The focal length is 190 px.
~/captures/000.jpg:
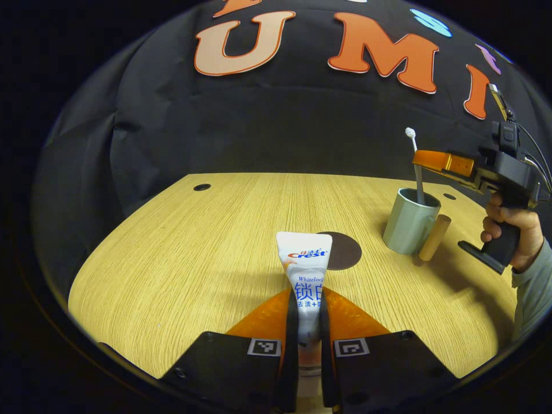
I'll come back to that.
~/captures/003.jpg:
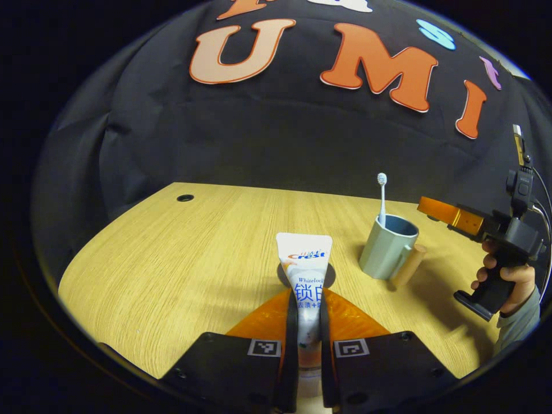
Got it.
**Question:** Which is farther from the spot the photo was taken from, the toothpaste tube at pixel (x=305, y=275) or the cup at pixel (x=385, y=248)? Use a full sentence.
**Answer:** Ranking the toothpaste tube at pixel (x=305, y=275) and the cup at pixel (x=385, y=248) by depth, the farther comes out as the cup.

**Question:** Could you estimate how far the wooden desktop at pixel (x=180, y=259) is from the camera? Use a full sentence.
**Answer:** In this image, the depth of the wooden desktop at pixel (x=180, y=259) is roughly 33.4 cm.

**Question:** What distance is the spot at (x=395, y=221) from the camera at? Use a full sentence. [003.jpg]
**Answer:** Seen from the camera, the spot at (x=395, y=221) lies at a depth of 30.8 cm.

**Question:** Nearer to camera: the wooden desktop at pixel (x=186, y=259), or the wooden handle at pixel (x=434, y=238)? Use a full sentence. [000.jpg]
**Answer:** For the wooden desktop at pixel (x=186, y=259) versus the wooden handle at pixel (x=434, y=238), closer to the camera is the wooden handle.

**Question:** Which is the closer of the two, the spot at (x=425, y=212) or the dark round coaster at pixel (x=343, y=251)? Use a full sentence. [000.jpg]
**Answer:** Of the spot at (x=425, y=212) and the dark round coaster at pixel (x=343, y=251), the shallower in depth is the spot at (x=425, y=212).

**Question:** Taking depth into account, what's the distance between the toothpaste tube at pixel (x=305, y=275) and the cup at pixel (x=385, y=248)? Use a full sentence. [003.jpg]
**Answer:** As the crow flies, the toothpaste tube at pixel (x=305, y=275) to the cup at pixel (x=385, y=248) is 22.0 cm.

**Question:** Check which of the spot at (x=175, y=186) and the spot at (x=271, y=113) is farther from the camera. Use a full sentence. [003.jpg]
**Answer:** Comparing the spot at (x=271, y=113) and the spot at (x=175, y=186), the more distant object is the spot at (x=175, y=186).

